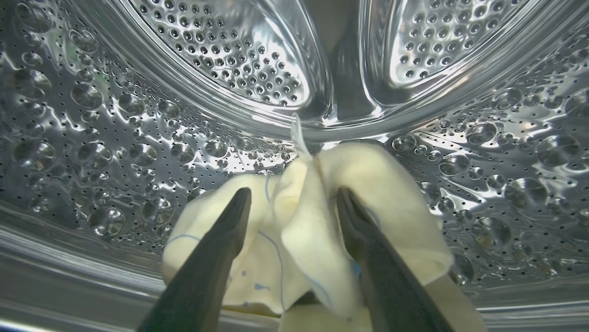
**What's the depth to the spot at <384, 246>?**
roughly 7.3 cm

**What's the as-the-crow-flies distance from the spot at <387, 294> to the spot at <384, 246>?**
roughly 1.5 cm

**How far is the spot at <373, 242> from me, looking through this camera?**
roughly 7.4 cm

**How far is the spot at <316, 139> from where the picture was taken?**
roughly 28.5 cm

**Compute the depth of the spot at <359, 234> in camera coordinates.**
roughly 7.9 cm

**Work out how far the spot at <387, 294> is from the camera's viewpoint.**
roughly 6.2 cm

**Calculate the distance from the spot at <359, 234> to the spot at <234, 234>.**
roughly 4.4 cm

